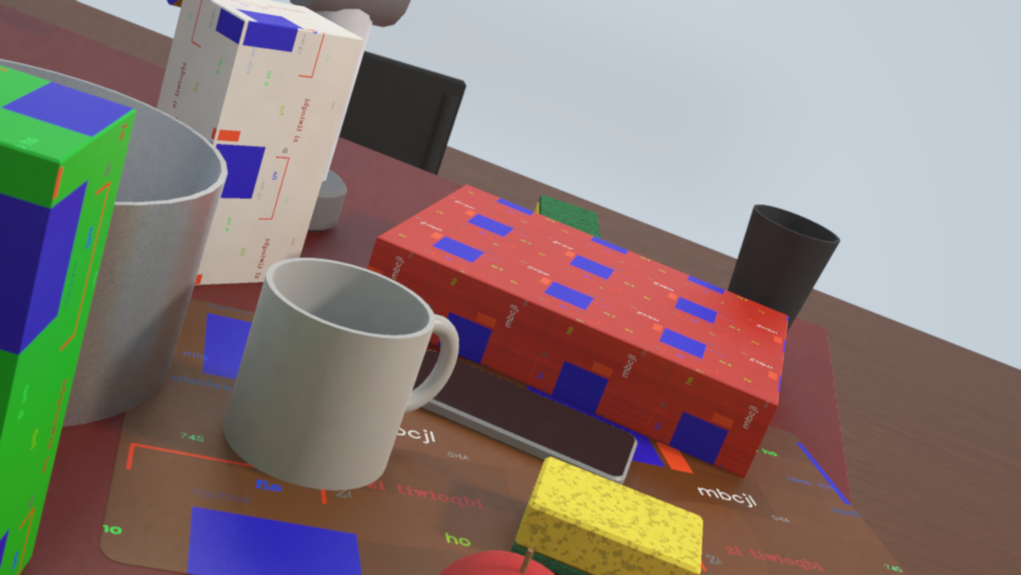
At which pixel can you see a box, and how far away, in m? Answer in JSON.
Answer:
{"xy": [259, 120], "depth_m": 0.726}

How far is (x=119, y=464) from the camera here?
1.787 feet

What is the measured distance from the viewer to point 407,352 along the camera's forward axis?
0.572 m

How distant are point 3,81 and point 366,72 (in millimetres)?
1802

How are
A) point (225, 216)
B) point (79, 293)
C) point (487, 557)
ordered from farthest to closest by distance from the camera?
point (225, 216) > point (487, 557) > point (79, 293)

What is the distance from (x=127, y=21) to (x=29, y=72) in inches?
202.92

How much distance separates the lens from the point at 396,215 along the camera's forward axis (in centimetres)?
102.0

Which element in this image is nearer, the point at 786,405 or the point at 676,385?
the point at 676,385

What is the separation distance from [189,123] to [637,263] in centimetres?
36.4

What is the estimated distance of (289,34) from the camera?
2.336ft

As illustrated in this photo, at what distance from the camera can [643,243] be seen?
4913 mm

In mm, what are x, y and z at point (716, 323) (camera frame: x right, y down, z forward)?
(147, 25, 853)

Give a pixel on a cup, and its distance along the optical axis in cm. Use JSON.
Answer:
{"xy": [781, 259], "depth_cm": 94.2}

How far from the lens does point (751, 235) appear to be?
95.8cm

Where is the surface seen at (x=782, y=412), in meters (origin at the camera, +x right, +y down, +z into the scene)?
(0.203, 0.093, 0.892)

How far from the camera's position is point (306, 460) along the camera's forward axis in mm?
574

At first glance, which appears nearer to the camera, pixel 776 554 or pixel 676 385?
pixel 776 554

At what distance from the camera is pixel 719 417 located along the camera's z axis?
752mm

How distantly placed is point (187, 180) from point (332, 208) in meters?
0.260
